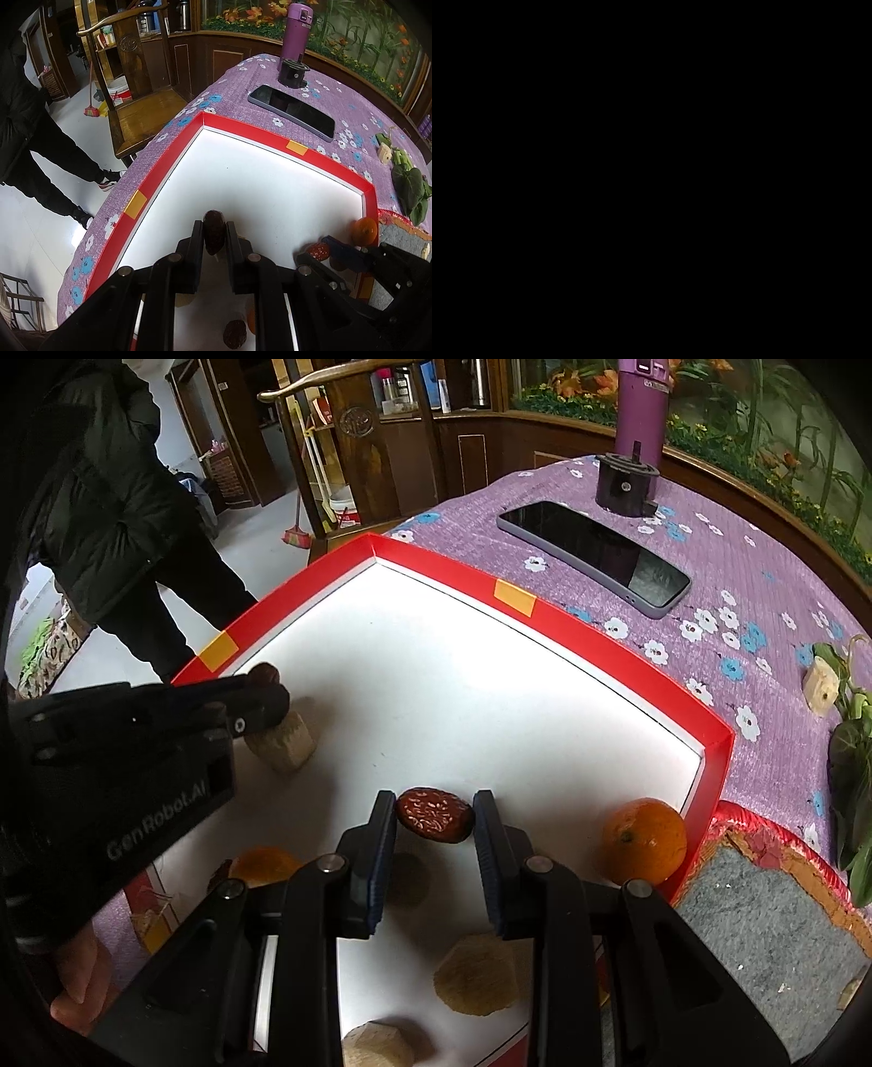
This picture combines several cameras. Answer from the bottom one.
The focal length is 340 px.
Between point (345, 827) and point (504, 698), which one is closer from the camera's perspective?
point (345, 827)

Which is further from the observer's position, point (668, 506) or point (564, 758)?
point (668, 506)

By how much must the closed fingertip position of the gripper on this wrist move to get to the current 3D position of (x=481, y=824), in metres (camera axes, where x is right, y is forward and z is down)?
(0.014, -0.029, -0.003)

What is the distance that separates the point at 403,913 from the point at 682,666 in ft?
0.641

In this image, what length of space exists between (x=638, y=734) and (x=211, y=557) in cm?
94.7

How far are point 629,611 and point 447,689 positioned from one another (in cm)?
13.4

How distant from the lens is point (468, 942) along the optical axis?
0.095m

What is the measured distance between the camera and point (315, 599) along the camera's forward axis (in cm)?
21.1

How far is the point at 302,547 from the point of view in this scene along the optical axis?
1750 millimetres

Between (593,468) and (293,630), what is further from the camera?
(593,468)

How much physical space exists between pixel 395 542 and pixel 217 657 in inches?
5.41

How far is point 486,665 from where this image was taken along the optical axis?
0.166 m

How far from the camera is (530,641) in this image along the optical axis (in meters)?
0.171

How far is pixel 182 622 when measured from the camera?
1.585 m

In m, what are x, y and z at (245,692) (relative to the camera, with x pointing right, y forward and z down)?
(-0.072, 0.115, -0.010)

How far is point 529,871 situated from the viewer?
73 mm

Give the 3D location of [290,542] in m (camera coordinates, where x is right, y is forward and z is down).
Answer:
(-0.909, 1.800, -1.126)

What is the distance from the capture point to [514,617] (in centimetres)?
17.1

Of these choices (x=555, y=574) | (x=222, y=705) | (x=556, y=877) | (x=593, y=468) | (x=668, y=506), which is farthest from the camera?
(x=593, y=468)

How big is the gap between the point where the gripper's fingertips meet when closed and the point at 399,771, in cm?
2.4

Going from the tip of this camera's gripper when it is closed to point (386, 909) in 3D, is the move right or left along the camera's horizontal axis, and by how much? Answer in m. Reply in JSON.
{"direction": "left", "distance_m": 0.018}

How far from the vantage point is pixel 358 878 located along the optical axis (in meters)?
0.072

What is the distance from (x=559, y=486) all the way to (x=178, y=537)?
759 mm

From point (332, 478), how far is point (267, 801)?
80.70 inches

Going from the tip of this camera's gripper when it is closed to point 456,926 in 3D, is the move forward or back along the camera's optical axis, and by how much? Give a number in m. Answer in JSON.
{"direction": "back", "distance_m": 0.022}

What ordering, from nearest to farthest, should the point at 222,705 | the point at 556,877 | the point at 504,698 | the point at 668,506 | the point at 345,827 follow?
the point at 556,877, the point at 222,705, the point at 345,827, the point at 504,698, the point at 668,506

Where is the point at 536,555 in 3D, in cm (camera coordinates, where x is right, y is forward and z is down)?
(7.9, 22.3, -12.2)
